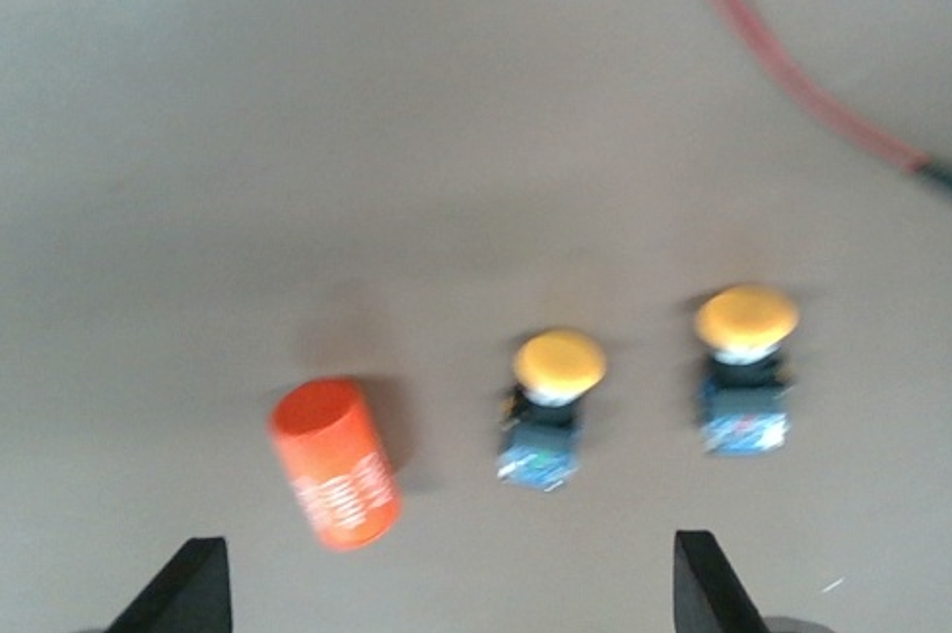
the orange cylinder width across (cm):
4.8
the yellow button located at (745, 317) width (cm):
4.3
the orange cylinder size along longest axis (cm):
9.1
